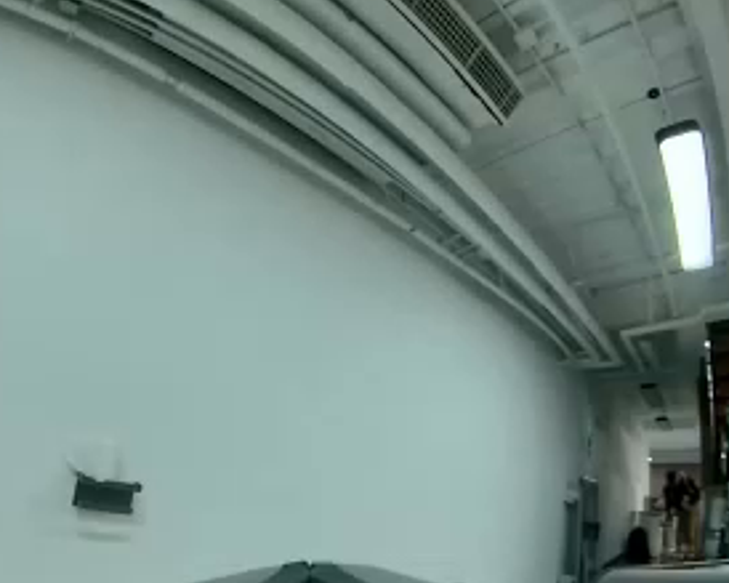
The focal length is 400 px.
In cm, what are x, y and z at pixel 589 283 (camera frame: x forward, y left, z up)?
(337.4, -194.4, 12.3)

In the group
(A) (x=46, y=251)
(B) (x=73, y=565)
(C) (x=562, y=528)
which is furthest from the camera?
(C) (x=562, y=528)

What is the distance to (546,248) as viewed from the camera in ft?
10.198

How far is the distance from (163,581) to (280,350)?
3.050 feet

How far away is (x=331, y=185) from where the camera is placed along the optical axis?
2.039 m

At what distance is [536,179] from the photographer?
100.18 inches

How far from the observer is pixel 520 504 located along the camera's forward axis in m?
2.677

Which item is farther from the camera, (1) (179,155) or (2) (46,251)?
(1) (179,155)

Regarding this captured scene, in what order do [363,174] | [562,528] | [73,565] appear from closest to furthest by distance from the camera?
[73,565] → [363,174] → [562,528]

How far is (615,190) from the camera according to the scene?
2465mm

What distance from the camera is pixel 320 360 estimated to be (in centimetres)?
164.8

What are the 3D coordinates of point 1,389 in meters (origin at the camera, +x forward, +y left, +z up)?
(0.792, 0.964, -0.220)

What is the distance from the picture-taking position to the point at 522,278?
2.632 m

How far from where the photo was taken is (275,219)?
1696 millimetres

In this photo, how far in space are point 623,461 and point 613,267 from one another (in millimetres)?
2680

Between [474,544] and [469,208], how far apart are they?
1.973 meters

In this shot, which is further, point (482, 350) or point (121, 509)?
point (482, 350)

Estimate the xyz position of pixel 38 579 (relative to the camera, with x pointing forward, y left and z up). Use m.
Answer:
(0.679, 0.870, -0.742)

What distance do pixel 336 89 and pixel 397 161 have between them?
0.418m

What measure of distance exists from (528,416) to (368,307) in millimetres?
1940

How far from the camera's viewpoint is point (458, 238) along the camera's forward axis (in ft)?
8.354

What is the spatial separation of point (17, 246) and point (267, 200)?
38.84 inches
